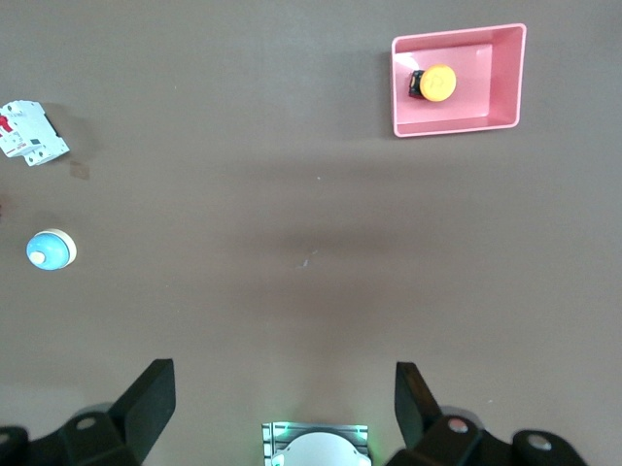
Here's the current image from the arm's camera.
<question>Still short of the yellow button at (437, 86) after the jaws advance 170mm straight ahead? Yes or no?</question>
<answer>Yes.</answer>
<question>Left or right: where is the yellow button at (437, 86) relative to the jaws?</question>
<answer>Right.</answer>
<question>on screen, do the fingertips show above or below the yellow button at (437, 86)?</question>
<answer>Below.</answer>
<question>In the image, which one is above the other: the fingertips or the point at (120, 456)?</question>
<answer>The fingertips.</answer>
